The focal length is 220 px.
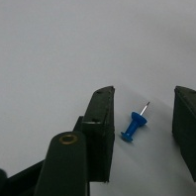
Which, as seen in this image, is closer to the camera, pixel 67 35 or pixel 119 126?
pixel 119 126

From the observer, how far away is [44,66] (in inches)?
5.46

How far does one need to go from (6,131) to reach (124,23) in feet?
0.323

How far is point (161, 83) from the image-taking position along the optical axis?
0.391 feet

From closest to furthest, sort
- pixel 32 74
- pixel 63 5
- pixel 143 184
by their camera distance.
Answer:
pixel 143 184 < pixel 32 74 < pixel 63 5

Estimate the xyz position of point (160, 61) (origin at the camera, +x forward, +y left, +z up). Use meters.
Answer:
(0.126, -0.038, 0.022)

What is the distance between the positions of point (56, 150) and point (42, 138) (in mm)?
57

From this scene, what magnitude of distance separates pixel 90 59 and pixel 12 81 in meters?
0.049

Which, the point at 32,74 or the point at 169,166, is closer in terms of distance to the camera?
the point at 169,166

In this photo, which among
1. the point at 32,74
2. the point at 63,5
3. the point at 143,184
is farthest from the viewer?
the point at 63,5

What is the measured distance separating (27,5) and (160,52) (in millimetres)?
109

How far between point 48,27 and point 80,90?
0.059 m

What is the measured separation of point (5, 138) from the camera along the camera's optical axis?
0.121m

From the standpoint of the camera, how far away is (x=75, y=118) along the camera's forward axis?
0.119m

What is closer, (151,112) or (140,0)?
(151,112)

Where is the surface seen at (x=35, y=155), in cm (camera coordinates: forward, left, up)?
(11.4, 3.1, -2.9)

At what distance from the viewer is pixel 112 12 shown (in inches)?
5.97

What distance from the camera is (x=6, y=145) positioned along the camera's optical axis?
0.390ft

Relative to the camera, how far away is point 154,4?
0.149 metres

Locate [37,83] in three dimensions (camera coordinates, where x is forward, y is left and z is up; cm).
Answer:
(13.4, 3.6, 0.9)

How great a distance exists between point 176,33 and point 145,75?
0.039 meters

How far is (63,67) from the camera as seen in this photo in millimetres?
136

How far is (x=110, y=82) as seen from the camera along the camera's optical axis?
126 millimetres
